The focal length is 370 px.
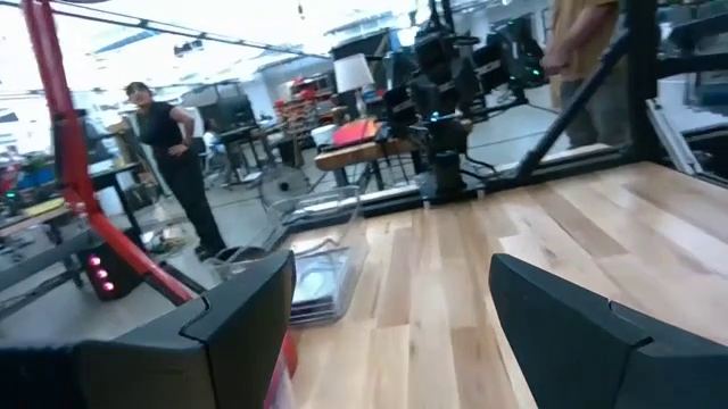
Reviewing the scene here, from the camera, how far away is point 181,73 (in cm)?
480.2

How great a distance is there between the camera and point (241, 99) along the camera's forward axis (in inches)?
193.00

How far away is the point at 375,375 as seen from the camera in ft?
1.15

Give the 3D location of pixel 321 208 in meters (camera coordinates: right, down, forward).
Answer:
(-0.109, 0.001, 0.883)

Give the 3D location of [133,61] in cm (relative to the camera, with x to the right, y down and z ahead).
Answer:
(-294.0, -184.8, 459.6)

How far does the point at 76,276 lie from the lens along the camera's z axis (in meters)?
3.44

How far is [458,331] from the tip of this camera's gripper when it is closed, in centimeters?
30.4

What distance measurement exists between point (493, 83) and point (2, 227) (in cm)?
389.6

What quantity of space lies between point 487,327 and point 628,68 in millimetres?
582

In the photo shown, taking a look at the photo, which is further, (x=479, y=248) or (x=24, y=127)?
(x=24, y=127)

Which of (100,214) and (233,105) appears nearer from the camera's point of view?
(100,214)

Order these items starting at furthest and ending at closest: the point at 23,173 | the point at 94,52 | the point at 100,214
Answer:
1. the point at 94,52
2. the point at 23,173
3. the point at 100,214

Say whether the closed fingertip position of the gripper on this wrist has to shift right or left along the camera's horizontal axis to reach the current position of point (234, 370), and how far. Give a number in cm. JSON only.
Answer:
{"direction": "left", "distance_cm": 3.4}

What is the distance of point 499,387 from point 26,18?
0.54m

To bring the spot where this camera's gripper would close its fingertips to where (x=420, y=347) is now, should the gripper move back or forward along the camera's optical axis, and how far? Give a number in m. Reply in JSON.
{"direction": "forward", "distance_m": 0.263}

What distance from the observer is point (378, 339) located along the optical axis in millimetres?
401

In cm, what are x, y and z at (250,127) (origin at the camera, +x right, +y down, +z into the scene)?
(-156.3, -108.6, 495.7)

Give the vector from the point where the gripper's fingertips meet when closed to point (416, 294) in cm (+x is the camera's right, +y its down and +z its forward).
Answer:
(5.3, 9.0, 35.5)

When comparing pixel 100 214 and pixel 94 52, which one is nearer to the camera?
pixel 100 214

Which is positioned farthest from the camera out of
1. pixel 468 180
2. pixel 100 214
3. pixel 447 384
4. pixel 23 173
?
pixel 23 173

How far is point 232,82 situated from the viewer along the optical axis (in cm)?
486.1

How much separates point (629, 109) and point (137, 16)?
552.0cm

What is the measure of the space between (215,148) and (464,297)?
5.09 metres

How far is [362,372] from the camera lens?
360mm

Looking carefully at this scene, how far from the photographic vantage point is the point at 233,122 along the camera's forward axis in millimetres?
4940

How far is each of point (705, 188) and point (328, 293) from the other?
55.9cm

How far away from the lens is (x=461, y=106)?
55.7 cm
